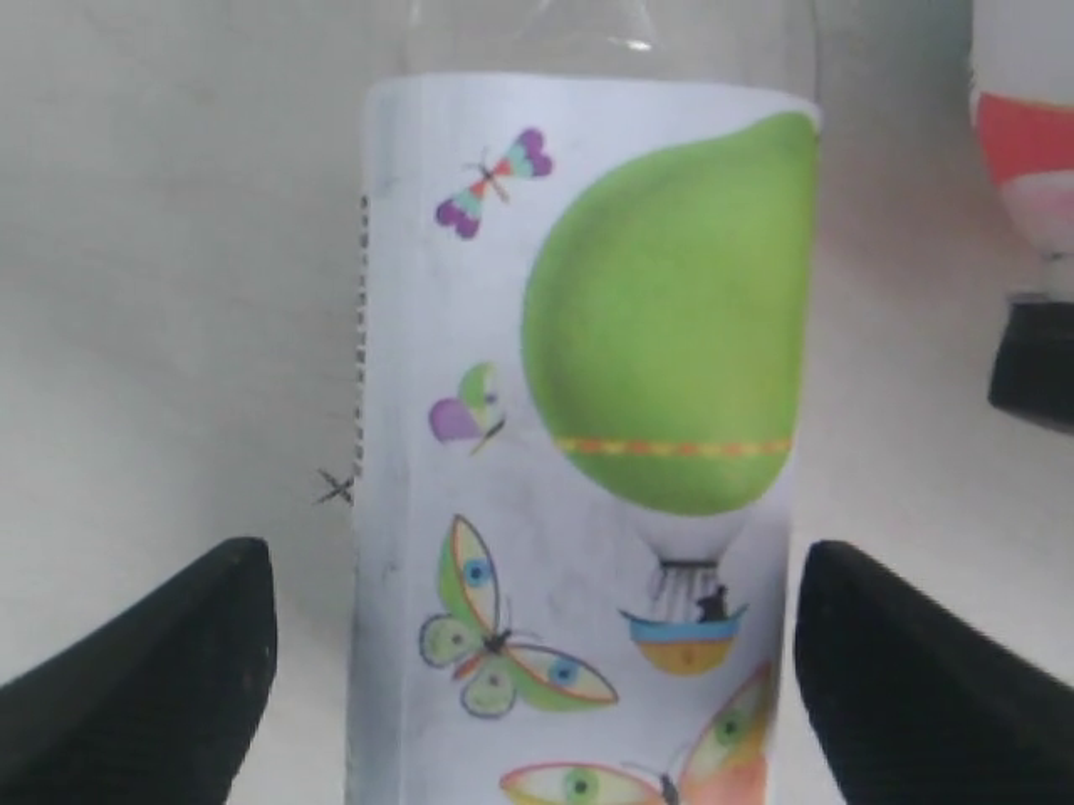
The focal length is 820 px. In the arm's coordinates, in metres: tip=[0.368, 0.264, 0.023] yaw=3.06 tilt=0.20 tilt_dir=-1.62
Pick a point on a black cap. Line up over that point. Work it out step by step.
Black cap: at (1034, 359)
Where the gripper would land: (544, 602)
Error right in the picture ≈ 0.071 m
Error up in the picture ≈ 0.037 m
Picture right, in the arm's axes = (cos(yaw), sin(yaw)) = (cos(3.06), sin(3.06)) = (-0.997, 0.082)
Picture up, in the arm's axes = (-sin(yaw), cos(yaw)) = (-0.082, -0.997)
Move = error right × picture right + error up × picture up = 0.071 × (-0.997, 0.082) + 0.037 × (-0.082, -0.997) = (-0.074, -0.031) m
Target = tip + move = (0.368, 0.264) + (-0.074, -0.031) = (0.294, 0.233) m
Distance to move = √((-0.074)² + (-0.031)²) = 0.080 m
Lined up before moving (within 0.02 m)? 0.080 ≥ 0.02, so no
